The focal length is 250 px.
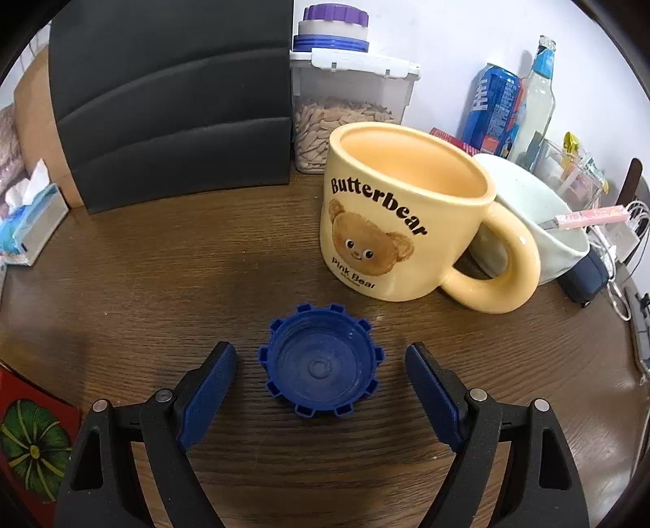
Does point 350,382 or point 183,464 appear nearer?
point 183,464

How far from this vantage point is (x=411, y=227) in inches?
3.95

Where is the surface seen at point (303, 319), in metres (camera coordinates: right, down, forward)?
(-0.008, 0.020, 0.116)

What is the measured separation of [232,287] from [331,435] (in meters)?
0.101

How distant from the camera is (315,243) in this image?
6.79 inches

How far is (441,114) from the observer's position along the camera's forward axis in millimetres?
266

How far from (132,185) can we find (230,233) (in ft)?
0.443

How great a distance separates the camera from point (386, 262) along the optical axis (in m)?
0.120

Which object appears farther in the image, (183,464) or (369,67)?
(369,67)

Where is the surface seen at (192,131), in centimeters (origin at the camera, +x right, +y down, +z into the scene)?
(-10.8, -12.1, 16.4)

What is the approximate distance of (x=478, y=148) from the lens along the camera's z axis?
0.259 m

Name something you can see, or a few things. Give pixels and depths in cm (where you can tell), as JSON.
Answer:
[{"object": "yellow bear mug", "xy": [402, 215], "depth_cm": 9.8}, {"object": "pale bowl", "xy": [540, 228]}, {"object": "blue bottle cap", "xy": [321, 362], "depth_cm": 11.6}]

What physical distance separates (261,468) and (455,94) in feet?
1.392

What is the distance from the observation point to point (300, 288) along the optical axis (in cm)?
14.8

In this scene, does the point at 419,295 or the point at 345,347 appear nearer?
the point at 345,347

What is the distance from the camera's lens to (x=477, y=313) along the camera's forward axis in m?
0.143

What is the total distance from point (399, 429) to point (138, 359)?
14.6 cm

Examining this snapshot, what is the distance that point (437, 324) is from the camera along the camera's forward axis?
0.450ft
